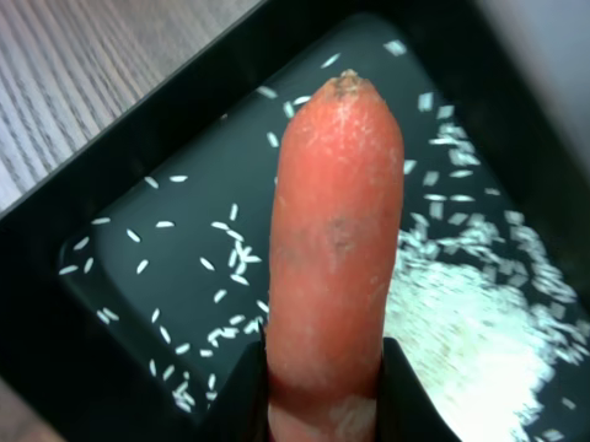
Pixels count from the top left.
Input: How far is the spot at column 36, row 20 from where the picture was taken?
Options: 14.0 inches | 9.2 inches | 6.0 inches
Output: 6.0 inches
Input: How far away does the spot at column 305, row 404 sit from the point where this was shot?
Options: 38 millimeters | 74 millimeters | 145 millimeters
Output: 74 millimeters
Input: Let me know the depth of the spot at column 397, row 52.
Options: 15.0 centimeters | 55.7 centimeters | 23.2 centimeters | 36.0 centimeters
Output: 15.0 centimeters
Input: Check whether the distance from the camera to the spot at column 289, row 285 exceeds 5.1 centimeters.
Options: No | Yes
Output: Yes
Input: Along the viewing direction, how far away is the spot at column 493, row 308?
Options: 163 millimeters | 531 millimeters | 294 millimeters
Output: 163 millimeters
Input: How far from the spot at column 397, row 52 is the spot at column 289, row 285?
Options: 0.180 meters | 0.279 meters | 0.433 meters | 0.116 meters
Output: 0.116 meters
